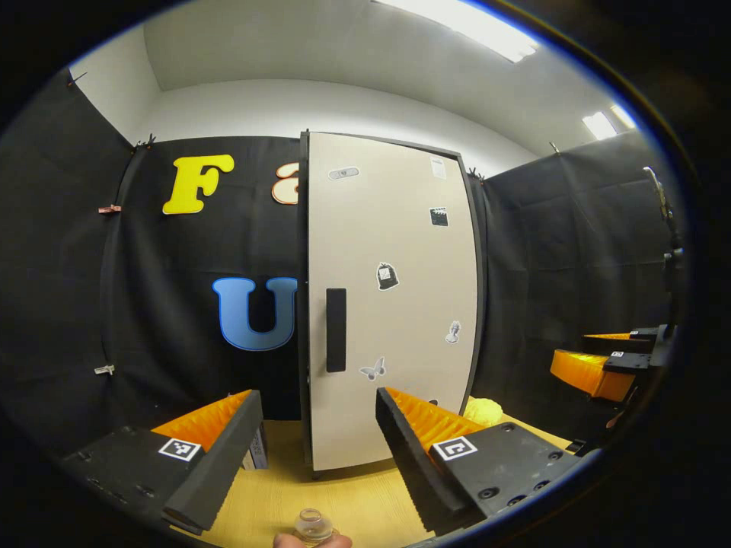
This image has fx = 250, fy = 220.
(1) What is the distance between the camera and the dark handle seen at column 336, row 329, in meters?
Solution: 0.377
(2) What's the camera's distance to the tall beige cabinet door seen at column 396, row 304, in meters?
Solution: 0.424
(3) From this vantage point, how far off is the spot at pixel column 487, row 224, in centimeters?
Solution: 119.8
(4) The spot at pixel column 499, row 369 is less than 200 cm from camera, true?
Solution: Yes.
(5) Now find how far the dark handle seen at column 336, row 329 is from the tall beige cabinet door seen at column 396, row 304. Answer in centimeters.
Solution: 11.7
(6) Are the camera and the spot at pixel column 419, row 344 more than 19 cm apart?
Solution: Yes.
